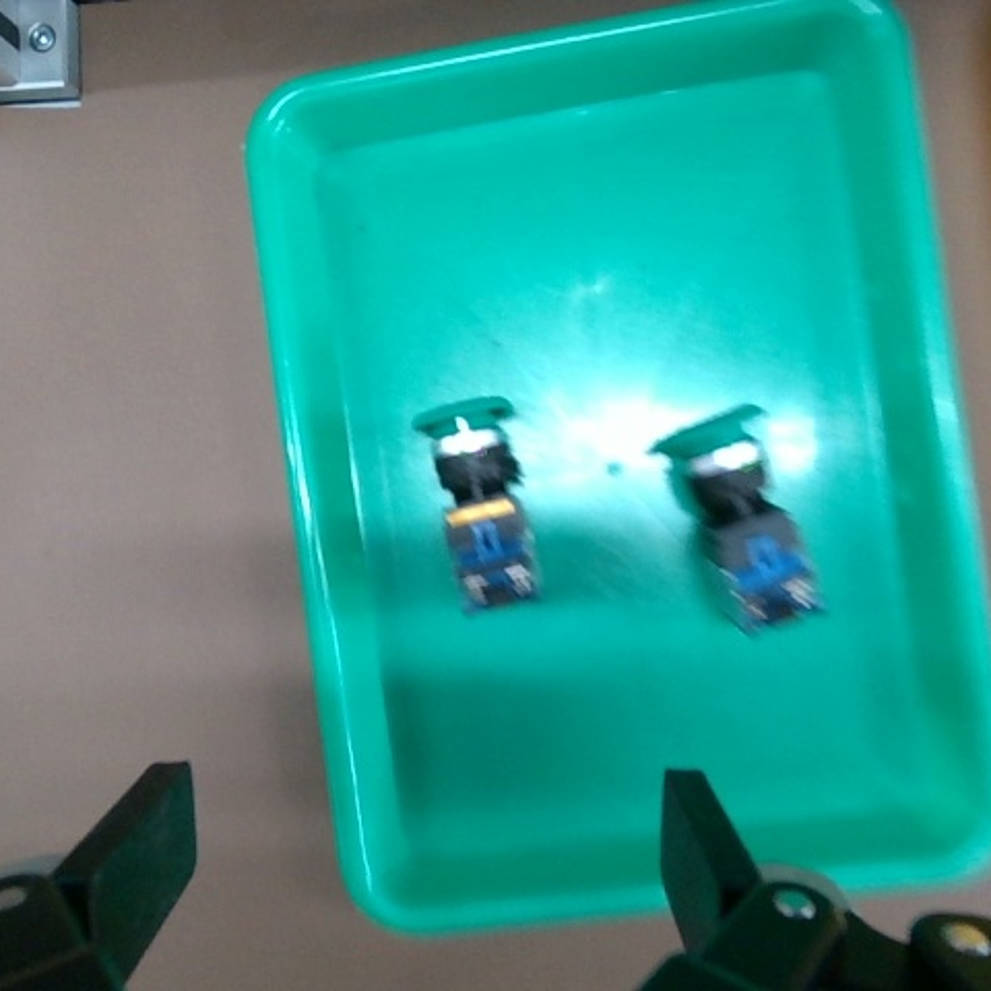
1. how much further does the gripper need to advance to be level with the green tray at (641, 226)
About 17.4 centimetres
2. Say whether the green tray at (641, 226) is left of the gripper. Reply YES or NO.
NO
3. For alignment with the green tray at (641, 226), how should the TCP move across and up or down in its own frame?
Right by 7.4 centimetres / up by 15.0 centimetres
